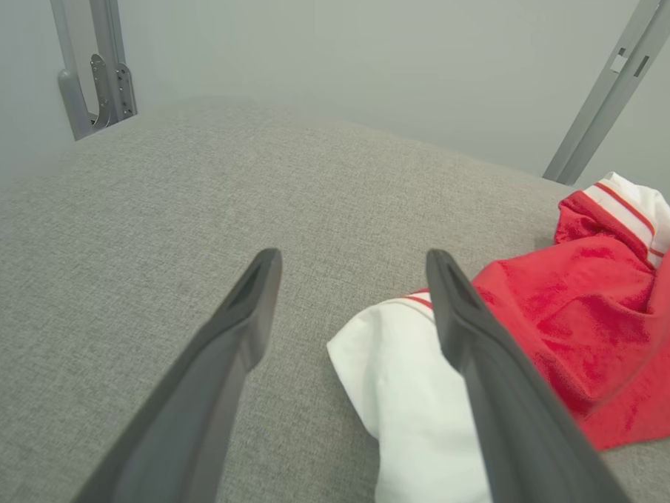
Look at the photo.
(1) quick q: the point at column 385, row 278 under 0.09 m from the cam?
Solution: no
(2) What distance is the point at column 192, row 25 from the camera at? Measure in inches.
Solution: around 26 in
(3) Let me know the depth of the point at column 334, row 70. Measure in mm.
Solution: around 687 mm
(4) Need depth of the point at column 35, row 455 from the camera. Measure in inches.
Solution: around 6 in
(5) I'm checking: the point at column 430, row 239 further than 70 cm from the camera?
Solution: no
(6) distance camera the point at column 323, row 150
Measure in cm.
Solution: around 35 cm
